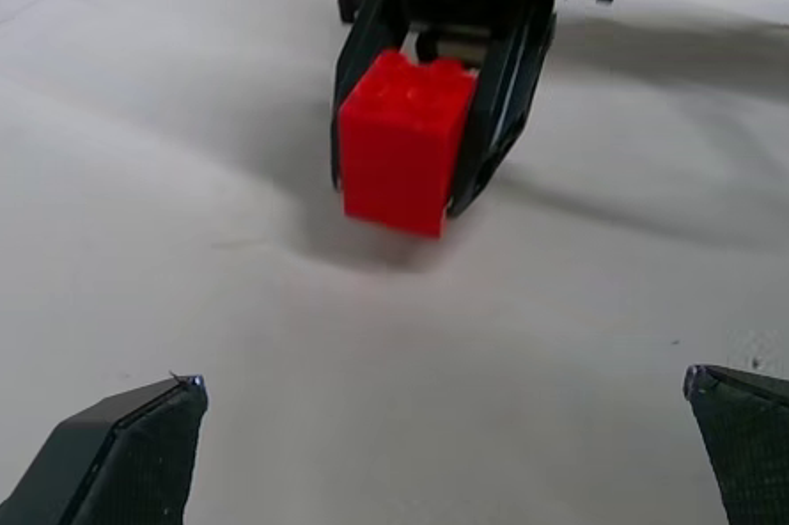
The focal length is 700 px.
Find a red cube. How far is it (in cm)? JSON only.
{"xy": [399, 141], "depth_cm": 18.3}
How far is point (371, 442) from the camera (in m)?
0.177
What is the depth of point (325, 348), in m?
0.200
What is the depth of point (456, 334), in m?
0.203
